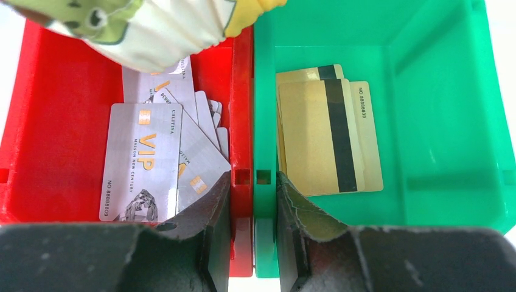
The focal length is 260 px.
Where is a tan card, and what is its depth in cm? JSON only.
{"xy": [323, 154], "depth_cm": 19.4}
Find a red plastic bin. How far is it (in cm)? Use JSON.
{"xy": [67, 91], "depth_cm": 15.2}
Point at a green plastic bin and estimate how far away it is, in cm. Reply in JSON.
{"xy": [411, 45], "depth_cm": 18.3}
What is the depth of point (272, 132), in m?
0.12
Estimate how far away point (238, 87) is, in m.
0.13
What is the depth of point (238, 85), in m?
0.13
